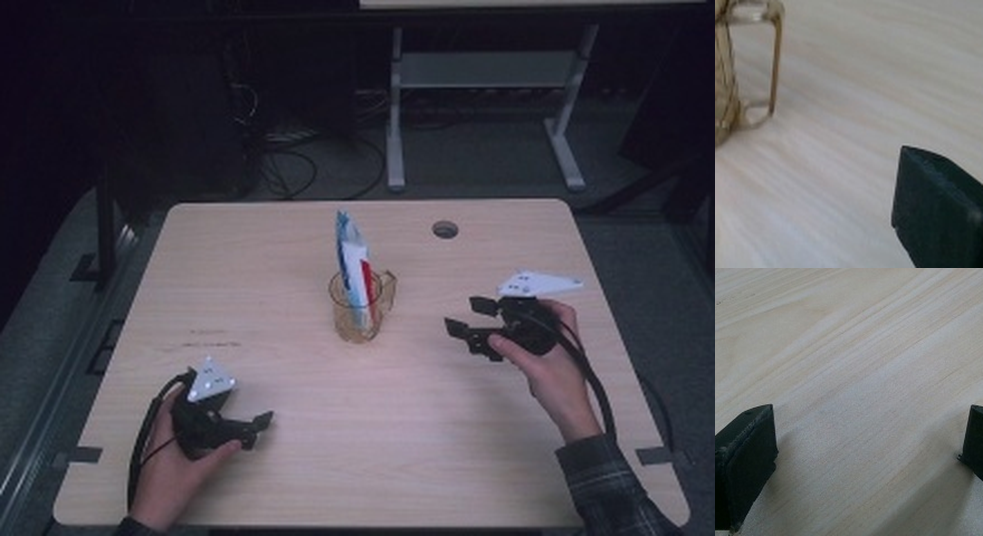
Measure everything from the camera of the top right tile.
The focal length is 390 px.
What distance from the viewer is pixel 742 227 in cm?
20.6

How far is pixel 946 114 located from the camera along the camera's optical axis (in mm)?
279

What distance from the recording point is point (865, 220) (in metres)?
0.218

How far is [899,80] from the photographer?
30.1cm

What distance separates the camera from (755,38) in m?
0.330

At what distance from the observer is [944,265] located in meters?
0.085

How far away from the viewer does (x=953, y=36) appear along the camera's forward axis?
34.3cm

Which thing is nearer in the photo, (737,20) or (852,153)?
(737,20)

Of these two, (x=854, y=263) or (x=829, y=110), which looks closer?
(x=854, y=263)

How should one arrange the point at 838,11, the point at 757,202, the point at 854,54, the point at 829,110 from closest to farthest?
the point at 757,202 < the point at 829,110 < the point at 854,54 < the point at 838,11

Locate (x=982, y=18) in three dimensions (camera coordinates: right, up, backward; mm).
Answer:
(108, 96, -363)

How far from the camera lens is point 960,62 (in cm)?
31.9

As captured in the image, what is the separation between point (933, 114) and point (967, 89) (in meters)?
0.038

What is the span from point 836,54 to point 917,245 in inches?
9.50

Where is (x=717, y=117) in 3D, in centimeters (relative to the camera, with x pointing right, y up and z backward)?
(-7.9, 1.0, -22.7)

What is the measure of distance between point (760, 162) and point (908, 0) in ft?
0.740

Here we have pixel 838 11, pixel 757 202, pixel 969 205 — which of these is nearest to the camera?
pixel 969 205

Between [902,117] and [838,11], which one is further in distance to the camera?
[838,11]

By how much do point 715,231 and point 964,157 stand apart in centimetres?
15.3

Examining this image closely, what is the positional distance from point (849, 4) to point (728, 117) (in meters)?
0.189

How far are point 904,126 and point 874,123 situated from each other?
0.019 metres

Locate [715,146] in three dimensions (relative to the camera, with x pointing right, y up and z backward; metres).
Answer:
(-0.085, -0.008, -0.242)

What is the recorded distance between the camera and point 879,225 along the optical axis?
21.6 centimetres
